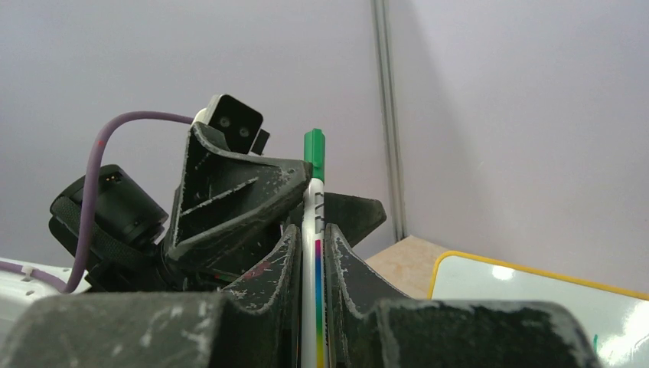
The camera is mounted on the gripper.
Input: Depth ordering question: the point at (250,132) in front of the point at (593,164) relative to the camera?
Options: Yes | No
Output: Yes
Input: Looking at this photo, is the point at (453,103) or the point at (212,47) farther from where the picture was taken?
Options: the point at (212,47) | the point at (453,103)
Output: the point at (453,103)
Input: Can you measure the point at (250,132) to the point at (593,164)?
Options: 14.5 cm | 30.0 cm | 62.3 cm
Output: 62.3 cm
Input: closest to cam between the point at (197,192) and the point at (520,207)?
Options: the point at (520,207) | the point at (197,192)
Output: the point at (197,192)
Input: What's the distance to the point at (454,279) from the camera position?
Options: 187.0 cm | 42.2 cm | 88.9 cm | 393.3 cm
Output: 42.2 cm
Input: Kindly provide the distance between the point at (454,279) and the point at (212,47).
Options: 59.4 cm | 28.1 cm
Output: 59.4 cm
